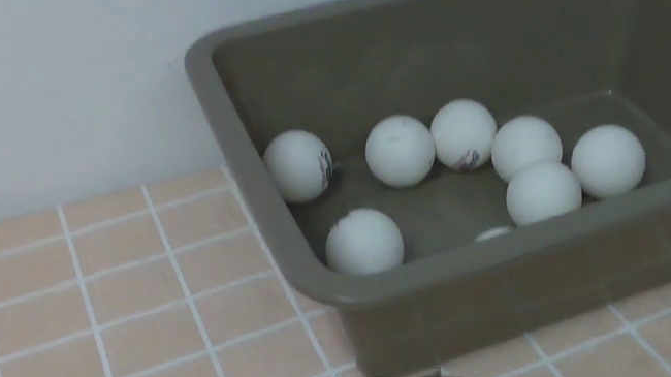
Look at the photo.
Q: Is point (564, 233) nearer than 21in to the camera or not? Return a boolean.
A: true
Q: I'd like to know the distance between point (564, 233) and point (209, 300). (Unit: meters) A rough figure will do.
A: around 0.20m
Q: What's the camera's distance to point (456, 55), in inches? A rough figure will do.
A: around 22in
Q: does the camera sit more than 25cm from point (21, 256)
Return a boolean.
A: true
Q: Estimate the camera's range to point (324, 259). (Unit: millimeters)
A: around 501mm
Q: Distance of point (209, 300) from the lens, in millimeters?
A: around 486mm
